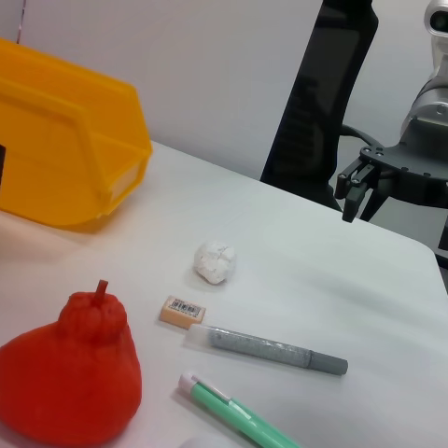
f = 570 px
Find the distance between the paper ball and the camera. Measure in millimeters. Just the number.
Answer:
514
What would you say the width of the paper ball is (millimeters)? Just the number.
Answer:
39
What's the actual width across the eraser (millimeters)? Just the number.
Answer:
22
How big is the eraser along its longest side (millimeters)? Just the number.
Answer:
33
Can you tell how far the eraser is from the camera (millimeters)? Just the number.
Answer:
444
